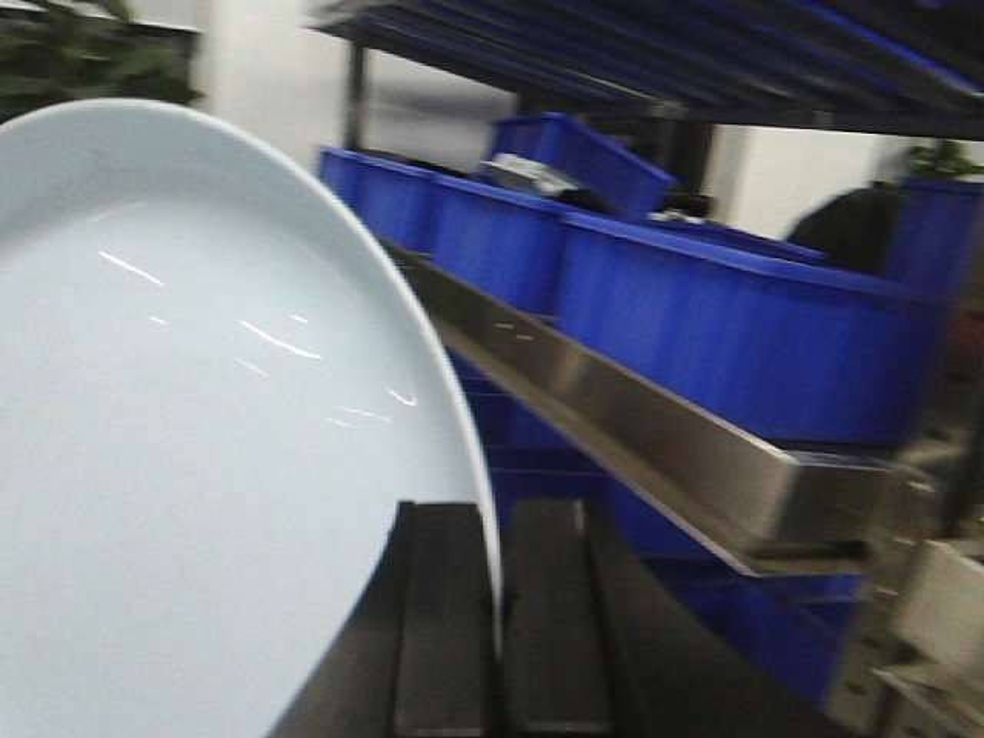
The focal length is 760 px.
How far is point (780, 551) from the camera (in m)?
0.650
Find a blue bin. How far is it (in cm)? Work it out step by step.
Position in the image: (801, 352)
Edge pixels: (722, 415), (757, 256)
Span in the image = √((757 − 722)² + (415 − 256)²) = 163 px
Physical span ≈ 15.1 cm
Distance from the camera = focal length × physical span / span in the image = 760 × 15.1 / 163 = 70.4 cm
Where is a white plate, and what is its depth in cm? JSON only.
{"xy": [231, 391], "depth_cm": 16.8}
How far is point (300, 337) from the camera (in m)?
0.164
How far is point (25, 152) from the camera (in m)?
0.171
